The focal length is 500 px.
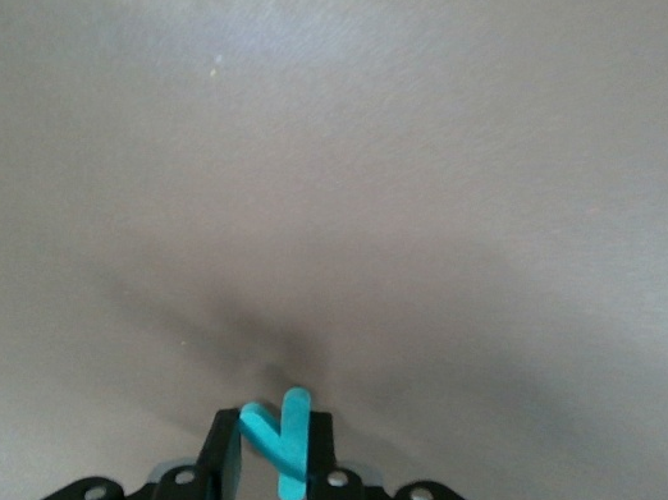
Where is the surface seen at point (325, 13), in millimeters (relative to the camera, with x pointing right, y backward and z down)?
(-3, -146, -69)

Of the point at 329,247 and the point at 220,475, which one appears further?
the point at 329,247

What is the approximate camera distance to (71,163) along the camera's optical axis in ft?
0.508

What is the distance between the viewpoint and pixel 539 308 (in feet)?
0.519

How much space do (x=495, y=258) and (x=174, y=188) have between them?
0.338 feet

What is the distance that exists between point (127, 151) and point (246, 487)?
0.122 m

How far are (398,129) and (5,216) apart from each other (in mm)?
131

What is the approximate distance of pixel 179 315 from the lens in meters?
0.162

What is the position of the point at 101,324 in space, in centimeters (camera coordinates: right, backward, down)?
(-7.9, -16.3, 2.5)

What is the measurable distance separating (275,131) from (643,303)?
0.126m

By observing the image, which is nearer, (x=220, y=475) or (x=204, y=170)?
(x=220, y=475)

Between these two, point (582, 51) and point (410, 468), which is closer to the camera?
point (582, 51)

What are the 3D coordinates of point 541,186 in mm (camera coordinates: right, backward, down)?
(62, -152, -19)

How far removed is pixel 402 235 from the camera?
156 mm

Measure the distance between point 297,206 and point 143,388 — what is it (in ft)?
0.271

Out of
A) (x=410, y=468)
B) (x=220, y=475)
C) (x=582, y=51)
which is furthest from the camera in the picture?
(x=410, y=468)

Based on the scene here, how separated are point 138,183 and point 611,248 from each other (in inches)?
5.83

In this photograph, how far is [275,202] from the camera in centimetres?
15.5

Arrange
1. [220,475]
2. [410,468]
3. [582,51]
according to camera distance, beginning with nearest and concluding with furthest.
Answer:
[220,475] < [582,51] < [410,468]

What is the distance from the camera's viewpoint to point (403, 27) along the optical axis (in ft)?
0.480

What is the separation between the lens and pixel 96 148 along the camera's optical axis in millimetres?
154

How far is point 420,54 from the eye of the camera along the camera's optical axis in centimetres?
14.7

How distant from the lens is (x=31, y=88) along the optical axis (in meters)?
0.151
